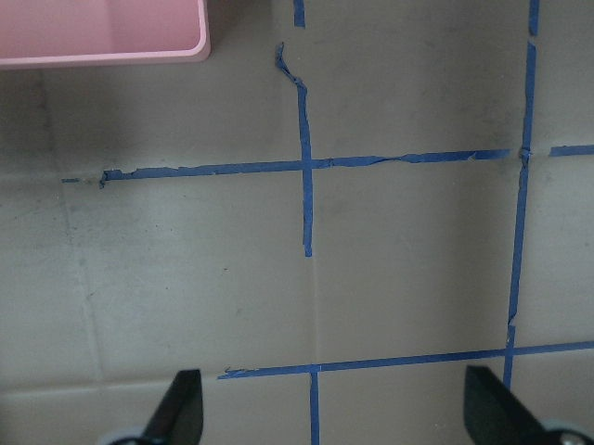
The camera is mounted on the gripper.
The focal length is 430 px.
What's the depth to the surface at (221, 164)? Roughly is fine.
18 in
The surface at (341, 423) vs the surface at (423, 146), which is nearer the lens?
the surface at (423, 146)
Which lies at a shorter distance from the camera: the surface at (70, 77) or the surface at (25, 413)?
the surface at (70, 77)
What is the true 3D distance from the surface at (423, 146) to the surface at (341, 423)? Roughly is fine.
14 in
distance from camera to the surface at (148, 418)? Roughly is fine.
20 in
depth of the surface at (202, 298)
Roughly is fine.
19 in
